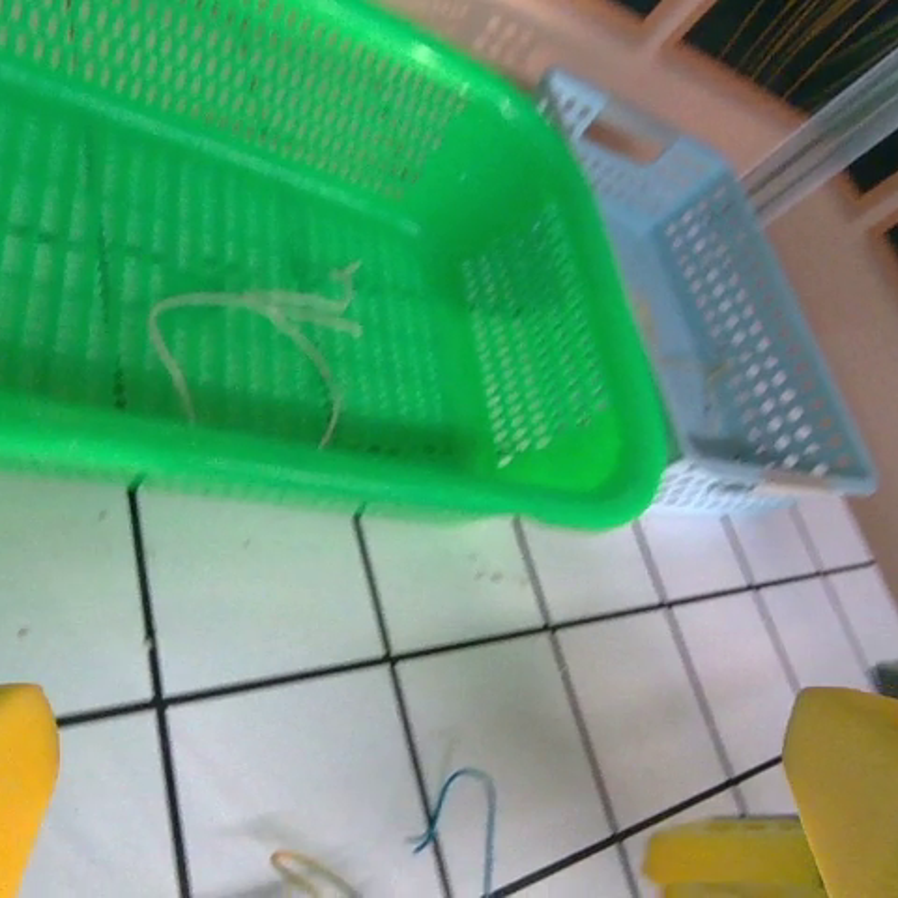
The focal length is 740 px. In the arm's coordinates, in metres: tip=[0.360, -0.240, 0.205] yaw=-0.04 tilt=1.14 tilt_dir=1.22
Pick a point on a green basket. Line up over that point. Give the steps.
Green basket: pixel (43, 169)
Spot straight below the gripper: (67, 847)
Error right in the image ≈ -0.078 m
Error up in the image ≈ 0.260 m
Image right, in the arm's axes = (cos(yaw), sin(yaw)) = (cos(-0.04), sin(-0.04)) = (0.999, -0.040)
Image up, in the arm's axes = (-sin(yaw), cos(yaw)) = (0.040, 0.999)
Move = error right × image right + error up × image up = -0.078 × (0.999, -0.040) + 0.260 × (0.040, 0.999) = (-0.068, 0.263) m
Target = tip + move = (0.360, -0.240) + (-0.068, 0.263) = (0.292, 0.023) m
Length of the move = √((-0.068)² + 0.263²) = 0.272 m
Lined up already (within 0.02 m)? 0.272 ≥ 0.02, so no
